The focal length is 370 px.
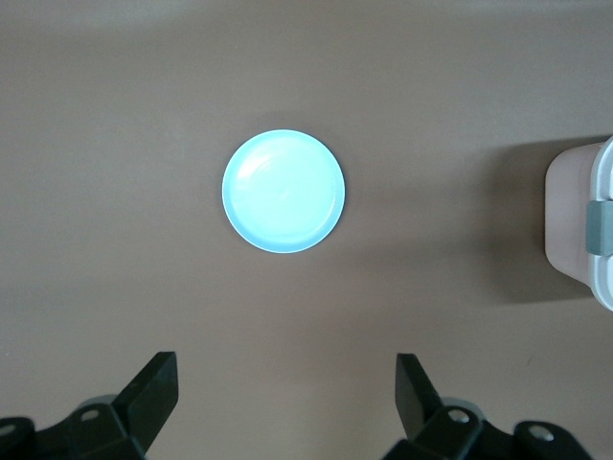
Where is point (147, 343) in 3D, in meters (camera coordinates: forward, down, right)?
(0.620, 0.184, -0.271)

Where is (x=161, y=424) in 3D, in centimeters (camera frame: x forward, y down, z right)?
(13.5, 7.0, -5.4)

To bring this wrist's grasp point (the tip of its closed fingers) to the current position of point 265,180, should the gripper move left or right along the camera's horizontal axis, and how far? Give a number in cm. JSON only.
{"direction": "left", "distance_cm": 5.7}

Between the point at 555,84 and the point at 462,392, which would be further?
the point at 462,392

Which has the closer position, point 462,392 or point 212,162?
point 212,162

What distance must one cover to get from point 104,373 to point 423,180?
0.619m

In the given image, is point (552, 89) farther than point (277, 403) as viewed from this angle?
No

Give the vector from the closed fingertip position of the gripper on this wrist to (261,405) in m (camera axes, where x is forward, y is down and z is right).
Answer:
(0.472, 0.233, -0.073)

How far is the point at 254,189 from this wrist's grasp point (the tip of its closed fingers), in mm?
438

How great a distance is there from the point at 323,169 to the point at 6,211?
0.510 m

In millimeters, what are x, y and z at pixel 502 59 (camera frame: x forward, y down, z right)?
(550, -260, 288)

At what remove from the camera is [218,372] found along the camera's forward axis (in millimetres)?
627

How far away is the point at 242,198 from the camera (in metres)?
0.577

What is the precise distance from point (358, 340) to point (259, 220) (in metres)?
0.257

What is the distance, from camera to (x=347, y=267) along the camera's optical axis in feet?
1.966

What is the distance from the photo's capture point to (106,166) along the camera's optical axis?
0.577 m

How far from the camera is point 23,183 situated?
581 millimetres

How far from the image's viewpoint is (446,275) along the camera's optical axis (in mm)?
600

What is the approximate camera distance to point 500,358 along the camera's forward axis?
0.622m

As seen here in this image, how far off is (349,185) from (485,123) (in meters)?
0.228

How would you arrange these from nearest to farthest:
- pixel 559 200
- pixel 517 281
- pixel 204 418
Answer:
pixel 559 200 → pixel 517 281 → pixel 204 418

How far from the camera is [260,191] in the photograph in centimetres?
57.5

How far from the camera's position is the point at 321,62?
552 mm

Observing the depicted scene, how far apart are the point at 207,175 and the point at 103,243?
203mm

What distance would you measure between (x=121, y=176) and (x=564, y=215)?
0.659 metres

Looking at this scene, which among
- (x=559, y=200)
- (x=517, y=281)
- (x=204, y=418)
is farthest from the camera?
(x=204, y=418)

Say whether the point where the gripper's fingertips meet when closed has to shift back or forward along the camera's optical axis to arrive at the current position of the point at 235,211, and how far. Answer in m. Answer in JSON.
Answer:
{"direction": "forward", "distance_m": 0.415}
